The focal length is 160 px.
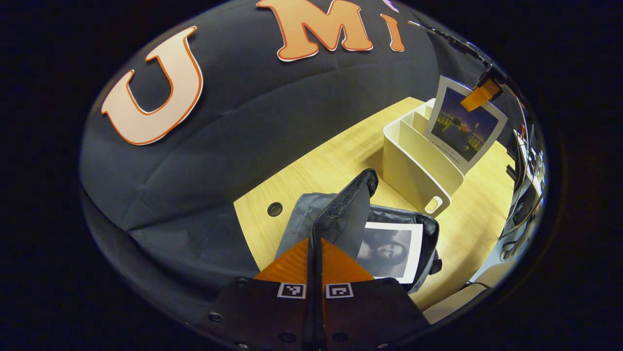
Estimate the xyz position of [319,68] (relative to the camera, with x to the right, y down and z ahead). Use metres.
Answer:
(0.025, -0.353, 0.331)

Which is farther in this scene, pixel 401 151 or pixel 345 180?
pixel 345 180

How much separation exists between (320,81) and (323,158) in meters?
0.325

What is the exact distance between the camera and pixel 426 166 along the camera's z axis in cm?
35.7

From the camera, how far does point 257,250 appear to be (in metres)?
0.437

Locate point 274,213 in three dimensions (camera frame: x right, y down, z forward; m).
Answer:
(-0.123, 0.133, 0.512)

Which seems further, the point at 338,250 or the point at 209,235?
the point at 209,235

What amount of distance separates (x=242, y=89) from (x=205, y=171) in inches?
10.93

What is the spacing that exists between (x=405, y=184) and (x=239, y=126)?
1.554 ft

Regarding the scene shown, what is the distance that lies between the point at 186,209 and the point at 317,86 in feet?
2.118

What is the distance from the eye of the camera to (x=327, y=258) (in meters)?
0.107

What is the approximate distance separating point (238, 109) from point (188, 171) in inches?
9.35

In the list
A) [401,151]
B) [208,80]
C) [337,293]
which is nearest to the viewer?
[337,293]

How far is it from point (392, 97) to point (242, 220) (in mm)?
959

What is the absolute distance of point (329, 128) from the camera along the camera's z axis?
0.586 metres

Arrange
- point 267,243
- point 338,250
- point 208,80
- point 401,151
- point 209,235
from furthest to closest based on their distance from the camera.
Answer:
point 209,235
point 267,243
point 401,151
point 208,80
point 338,250

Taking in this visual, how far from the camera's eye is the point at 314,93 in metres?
0.405

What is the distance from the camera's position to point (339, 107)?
51.4cm

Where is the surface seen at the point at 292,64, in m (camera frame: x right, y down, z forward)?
(-0.044, -0.321, 0.284)

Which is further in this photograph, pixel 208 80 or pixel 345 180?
pixel 345 180

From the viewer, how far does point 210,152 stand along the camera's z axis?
13.76 inches

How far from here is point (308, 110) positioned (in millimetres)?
449

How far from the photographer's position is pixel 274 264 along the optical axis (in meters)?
0.096
